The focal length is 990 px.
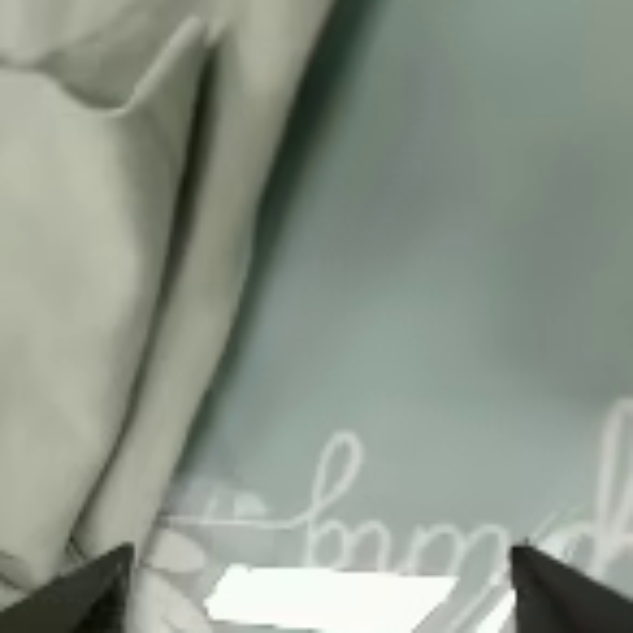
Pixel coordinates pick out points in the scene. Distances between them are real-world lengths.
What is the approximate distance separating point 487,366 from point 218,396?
8.0 centimetres

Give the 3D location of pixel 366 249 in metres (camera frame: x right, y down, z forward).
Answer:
(0.011, -0.014, 0.216)

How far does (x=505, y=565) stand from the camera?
222 mm

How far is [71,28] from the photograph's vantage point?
241 millimetres

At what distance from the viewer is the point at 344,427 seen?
0.775 feet

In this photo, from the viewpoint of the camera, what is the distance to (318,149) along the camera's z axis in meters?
0.214

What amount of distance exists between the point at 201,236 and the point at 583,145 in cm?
9.4

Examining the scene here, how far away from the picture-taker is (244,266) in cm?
23.6

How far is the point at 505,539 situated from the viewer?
22.0 centimetres

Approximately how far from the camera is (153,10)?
22.4cm

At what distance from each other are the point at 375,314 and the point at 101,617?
88 mm

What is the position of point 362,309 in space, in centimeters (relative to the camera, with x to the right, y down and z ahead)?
(1.0, -0.1, 22.2)

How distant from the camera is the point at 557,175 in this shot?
18.5 centimetres

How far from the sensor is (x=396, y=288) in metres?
0.215

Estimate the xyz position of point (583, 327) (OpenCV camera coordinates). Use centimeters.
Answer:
(5.2, 0.2, 19.2)

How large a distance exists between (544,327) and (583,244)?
0.019 m

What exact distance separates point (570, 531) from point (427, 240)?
69 millimetres

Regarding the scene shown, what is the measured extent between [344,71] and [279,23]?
0.62 inches
